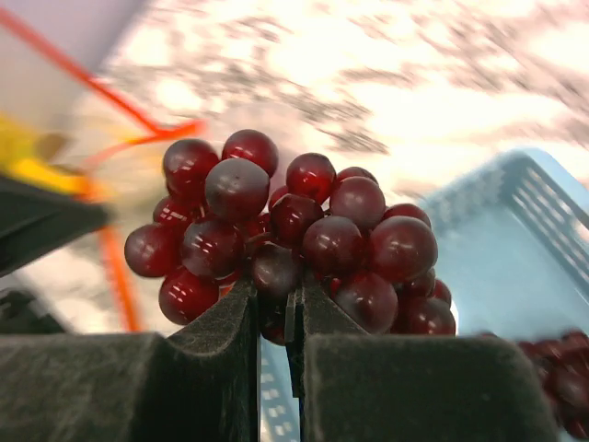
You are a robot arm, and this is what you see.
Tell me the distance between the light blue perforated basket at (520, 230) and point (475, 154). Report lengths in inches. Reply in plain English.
In the real scene, the light blue perforated basket at (520, 230) and point (475, 154) are separated by 3.4 inches, point to point.

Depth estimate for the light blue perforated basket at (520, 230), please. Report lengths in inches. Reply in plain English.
The estimated depth of the light blue perforated basket at (520, 230) from the camera is 12.4 inches.

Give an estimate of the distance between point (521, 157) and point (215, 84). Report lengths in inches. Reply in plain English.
The real-world distance between point (521, 157) and point (215, 84) is approximately 16.0 inches.

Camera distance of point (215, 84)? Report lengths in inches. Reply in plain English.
The camera sees point (215, 84) at a depth of 20.3 inches.

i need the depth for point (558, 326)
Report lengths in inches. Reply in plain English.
Point (558, 326) appears at a camera distance of 11.2 inches.

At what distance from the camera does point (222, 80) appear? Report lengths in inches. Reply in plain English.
From the viewpoint of this photo, point (222, 80) is 20.3 inches away.

